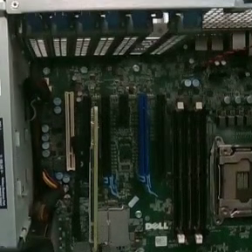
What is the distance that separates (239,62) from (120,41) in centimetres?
16.8

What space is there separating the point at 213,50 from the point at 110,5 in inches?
7.71

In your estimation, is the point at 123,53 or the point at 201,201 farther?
the point at 201,201

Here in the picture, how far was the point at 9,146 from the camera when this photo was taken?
0.760 ft

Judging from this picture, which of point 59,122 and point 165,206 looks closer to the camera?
point 59,122

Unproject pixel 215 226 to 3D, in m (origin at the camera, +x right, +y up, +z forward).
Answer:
(0.103, -0.117, 0.414)

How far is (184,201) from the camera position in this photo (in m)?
0.404

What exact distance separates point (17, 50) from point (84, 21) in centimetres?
5.9

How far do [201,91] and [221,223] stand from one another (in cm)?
15.6

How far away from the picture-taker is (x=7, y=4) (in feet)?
0.739

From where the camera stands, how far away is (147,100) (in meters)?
0.398

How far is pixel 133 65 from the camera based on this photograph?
394 mm

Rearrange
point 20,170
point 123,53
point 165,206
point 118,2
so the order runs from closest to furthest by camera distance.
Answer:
point 118,2, point 20,170, point 123,53, point 165,206

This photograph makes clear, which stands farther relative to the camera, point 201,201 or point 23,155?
point 201,201

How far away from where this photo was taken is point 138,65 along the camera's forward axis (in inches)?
15.59

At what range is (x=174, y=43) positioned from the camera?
33.5 cm

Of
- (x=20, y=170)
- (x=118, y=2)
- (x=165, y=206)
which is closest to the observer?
(x=118, y=2)

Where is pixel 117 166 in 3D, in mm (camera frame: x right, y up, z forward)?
(-11, -46, 393)

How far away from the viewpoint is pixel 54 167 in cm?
37.7

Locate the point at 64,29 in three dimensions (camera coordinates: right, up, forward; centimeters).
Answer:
(-5.0, 7.7, 27.3)

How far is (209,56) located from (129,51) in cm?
9.6

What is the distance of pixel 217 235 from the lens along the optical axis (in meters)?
0.415

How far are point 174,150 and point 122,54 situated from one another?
0.122 meters
